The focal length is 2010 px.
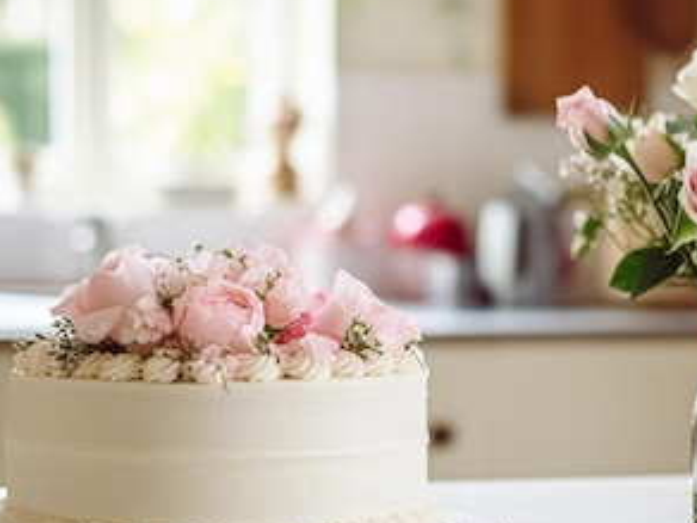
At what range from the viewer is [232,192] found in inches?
164

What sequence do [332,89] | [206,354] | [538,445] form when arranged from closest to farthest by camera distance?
[206,354], [538,445], [332,89]

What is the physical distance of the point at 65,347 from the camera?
1.53 m

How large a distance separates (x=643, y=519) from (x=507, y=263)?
6.90 feet

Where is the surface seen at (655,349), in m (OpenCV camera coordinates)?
(0.54, 0.16, 3.53)

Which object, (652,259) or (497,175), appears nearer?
(652,259)

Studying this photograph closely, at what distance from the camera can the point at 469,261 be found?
13.0 feet

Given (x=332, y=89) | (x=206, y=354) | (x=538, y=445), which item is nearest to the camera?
(x=206, y=354)

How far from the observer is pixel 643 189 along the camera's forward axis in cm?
159

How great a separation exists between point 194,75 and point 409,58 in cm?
46

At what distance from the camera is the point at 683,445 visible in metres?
3.55

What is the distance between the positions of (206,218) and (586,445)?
99cm

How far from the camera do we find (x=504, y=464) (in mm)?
3494

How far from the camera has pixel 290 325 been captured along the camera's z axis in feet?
4.95

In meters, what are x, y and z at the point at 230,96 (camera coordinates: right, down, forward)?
(-0.25, -0.35, 4.29)

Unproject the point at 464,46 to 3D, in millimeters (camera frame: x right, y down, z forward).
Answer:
(241, -447, 4196)

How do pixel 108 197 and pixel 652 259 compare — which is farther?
pixel 108 197

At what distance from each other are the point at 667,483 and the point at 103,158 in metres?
2.35

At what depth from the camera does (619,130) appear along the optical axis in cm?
161

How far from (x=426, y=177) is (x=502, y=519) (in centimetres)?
242

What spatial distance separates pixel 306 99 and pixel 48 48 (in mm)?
547

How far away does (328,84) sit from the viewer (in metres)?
4.17

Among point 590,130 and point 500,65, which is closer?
point 590,130
